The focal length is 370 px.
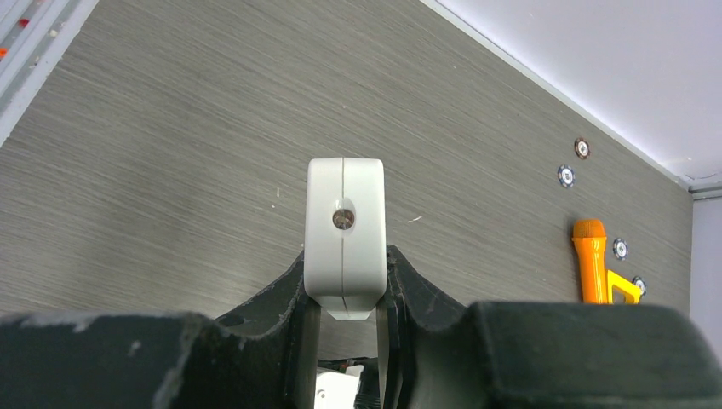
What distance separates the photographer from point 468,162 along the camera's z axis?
0.56 meters

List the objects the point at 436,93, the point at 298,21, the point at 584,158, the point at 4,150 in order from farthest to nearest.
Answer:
the point at 584,158
the point at 436,93
the point at 298,21
the point at 4,150

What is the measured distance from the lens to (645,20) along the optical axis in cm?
52.5

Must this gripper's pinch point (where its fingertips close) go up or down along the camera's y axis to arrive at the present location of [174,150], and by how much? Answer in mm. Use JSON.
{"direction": "up", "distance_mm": 77}

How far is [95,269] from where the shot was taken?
34.3 cm

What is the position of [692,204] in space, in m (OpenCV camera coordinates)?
(0.741, -0.002, 0.813)

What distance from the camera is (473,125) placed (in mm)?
571

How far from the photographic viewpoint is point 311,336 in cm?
9.6

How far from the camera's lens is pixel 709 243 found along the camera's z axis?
0.78 m

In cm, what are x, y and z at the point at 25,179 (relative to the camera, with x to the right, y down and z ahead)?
(-30.5, -2.4, 33.1)

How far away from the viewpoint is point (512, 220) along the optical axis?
575 mm

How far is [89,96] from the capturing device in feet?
1.19

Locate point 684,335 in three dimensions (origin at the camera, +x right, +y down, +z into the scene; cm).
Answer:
(3.0, 1.2, 3.3)

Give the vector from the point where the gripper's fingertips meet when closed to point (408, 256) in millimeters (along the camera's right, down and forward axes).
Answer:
(66, 48, 337)

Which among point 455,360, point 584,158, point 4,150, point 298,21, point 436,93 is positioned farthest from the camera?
point 584,158

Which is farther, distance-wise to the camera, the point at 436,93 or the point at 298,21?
the point at 436,93

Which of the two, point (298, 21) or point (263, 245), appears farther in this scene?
point (298, 21)

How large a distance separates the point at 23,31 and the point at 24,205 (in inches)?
6.74

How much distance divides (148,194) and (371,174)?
1.156ft

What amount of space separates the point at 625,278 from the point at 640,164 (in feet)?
0.82

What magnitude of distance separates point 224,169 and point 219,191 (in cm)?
2.5

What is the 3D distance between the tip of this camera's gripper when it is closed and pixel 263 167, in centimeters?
30.2

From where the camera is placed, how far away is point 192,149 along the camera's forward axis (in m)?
0.40

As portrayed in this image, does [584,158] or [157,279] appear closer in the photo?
[157,279]

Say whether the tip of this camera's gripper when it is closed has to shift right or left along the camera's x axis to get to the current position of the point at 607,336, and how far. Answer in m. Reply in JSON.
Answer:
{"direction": "right", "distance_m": 0.025}

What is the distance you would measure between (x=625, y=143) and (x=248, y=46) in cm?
74.1

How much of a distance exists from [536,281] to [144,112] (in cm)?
58.2
